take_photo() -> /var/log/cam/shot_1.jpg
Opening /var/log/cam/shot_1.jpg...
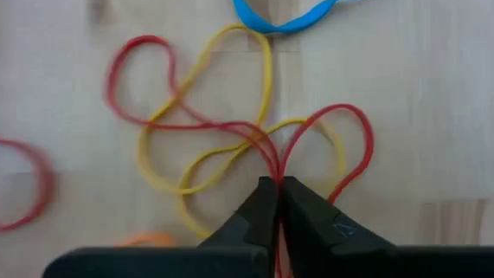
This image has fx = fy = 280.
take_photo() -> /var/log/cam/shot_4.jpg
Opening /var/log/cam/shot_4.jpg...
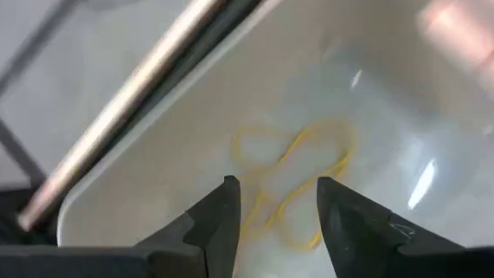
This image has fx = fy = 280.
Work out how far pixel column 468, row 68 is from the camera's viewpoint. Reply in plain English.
Roughly 167 millimetres.
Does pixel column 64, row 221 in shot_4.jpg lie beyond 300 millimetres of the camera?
no
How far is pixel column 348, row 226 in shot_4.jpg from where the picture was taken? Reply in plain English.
The depth is 77 millimetres.
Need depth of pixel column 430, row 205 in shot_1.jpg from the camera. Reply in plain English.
It's 115 millimetres away.
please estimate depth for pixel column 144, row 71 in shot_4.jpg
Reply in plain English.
I'd estimate 199 millimetres.
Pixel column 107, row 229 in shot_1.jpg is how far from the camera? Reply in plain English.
I'd estimate 109 millimetres.
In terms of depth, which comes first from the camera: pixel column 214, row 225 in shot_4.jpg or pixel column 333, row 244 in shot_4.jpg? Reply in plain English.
pixel column 214, row 225 in shot_4.jpg
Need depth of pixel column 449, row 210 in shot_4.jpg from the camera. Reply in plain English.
It's 163 millimetres away.
